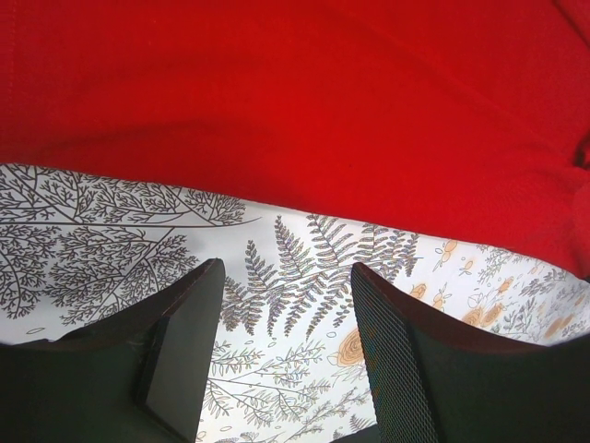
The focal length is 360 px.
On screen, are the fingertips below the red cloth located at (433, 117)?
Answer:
yes
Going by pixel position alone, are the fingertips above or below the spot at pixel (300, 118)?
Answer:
below
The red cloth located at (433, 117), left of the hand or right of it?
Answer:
right
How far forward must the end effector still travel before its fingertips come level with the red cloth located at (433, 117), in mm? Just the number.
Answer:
76
